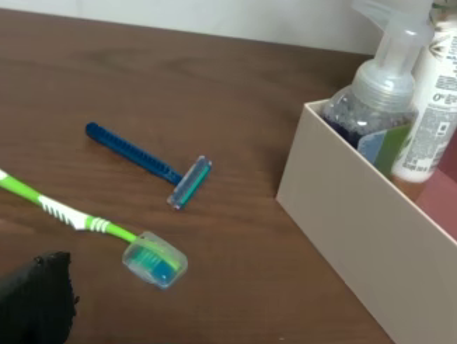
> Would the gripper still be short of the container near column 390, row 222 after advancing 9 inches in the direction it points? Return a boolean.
False
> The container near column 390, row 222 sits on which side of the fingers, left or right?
Confirmed: right.
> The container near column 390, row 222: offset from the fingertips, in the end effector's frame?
Move the gripper 2.6 inches to the right, 4.3 inches down and 5.8 inches forward.
